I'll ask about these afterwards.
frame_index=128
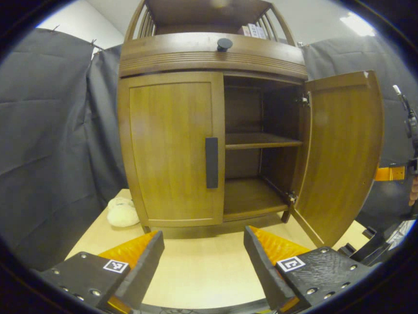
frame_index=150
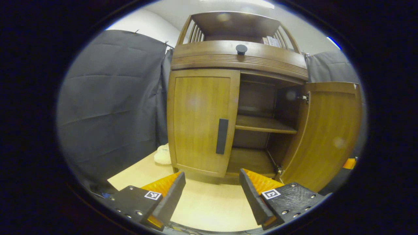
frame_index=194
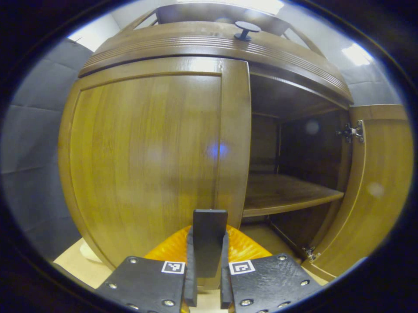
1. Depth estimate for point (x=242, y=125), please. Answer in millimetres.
It's 122 mm away.
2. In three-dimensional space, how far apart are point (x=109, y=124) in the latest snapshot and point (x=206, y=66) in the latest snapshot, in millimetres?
Looks like 128 mm.
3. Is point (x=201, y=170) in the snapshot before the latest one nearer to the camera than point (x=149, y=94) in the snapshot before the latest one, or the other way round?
That would be point (x=201, y=170) in the snapshot before the latest one.
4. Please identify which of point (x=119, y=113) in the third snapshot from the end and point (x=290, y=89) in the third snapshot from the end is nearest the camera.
Point (x=119, y=113) in the third snapshot from the end is nearer the lens.
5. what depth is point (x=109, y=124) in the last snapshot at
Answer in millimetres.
Roughly 118 mm from the viewpoint.
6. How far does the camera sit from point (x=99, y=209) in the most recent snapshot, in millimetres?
Around 122 mm.
